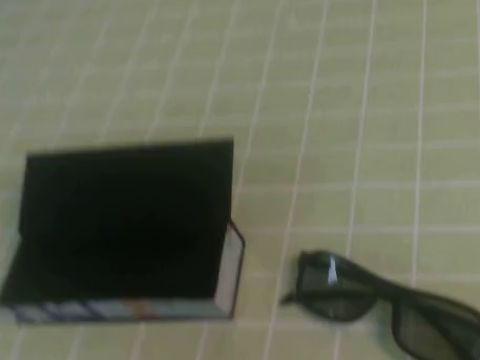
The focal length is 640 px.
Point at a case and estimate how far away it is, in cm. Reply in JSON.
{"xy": [126, 229], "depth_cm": 46.0}
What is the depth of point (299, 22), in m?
0.639
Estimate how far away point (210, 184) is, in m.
0.452
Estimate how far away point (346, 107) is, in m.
0.560
